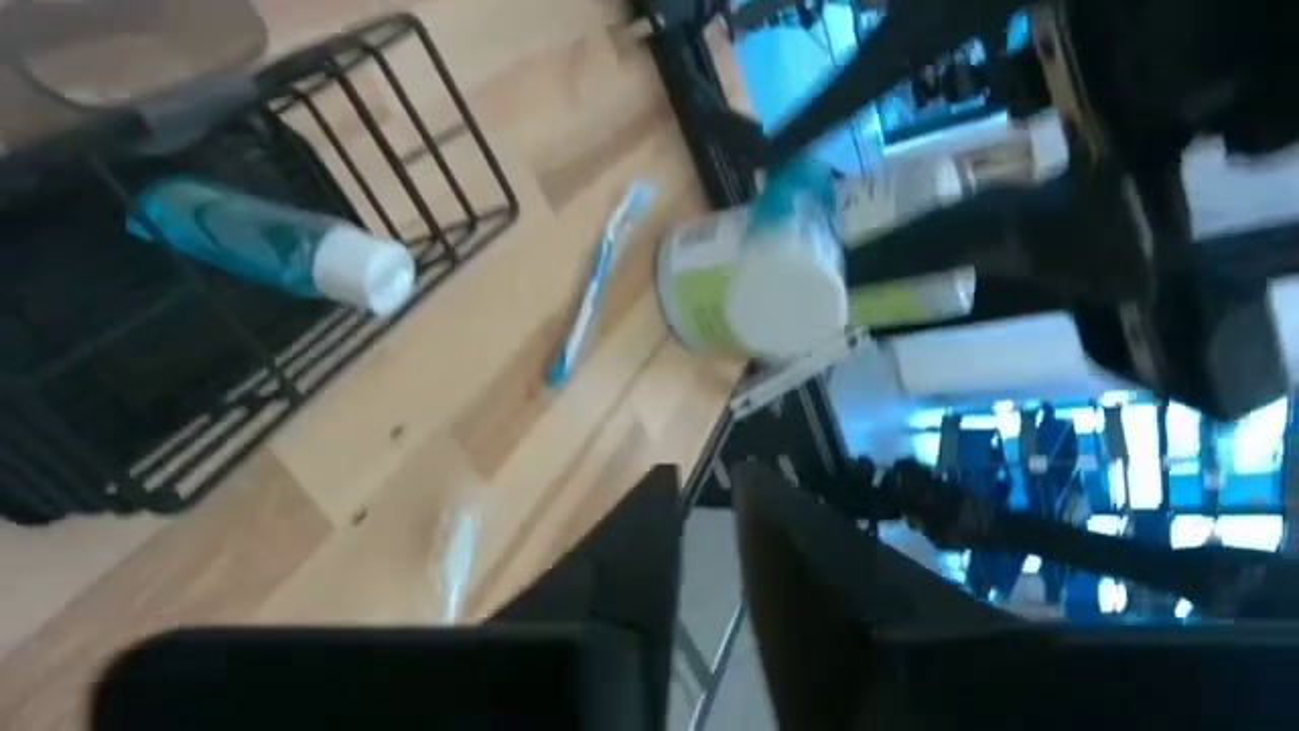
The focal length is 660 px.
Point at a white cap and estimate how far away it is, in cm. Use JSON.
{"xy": [362, 267], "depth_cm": 19.6}
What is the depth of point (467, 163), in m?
0.362
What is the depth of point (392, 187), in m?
0.319
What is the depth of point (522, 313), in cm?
38.6
